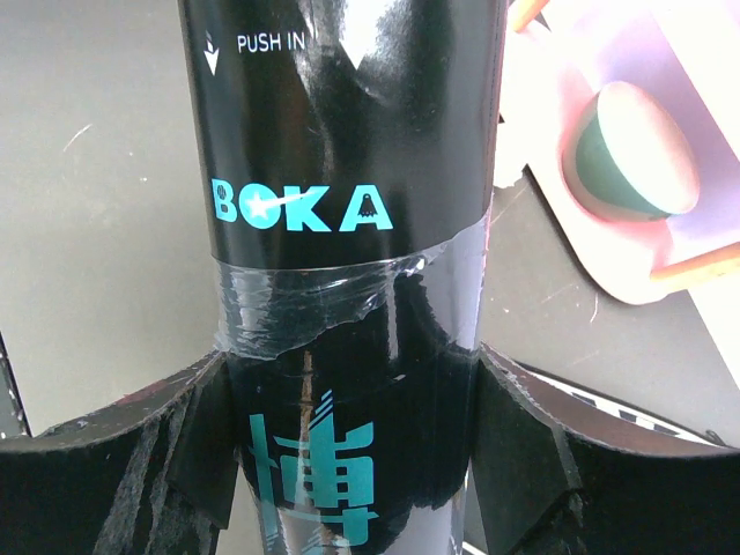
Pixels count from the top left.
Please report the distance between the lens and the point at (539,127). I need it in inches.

20.0 in

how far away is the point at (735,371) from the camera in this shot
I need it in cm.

59.0 cm

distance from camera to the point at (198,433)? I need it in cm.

10.0 cm

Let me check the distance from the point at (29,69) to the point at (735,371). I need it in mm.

814 mm

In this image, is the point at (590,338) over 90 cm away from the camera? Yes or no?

no

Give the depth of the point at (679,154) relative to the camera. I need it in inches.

18.9 in

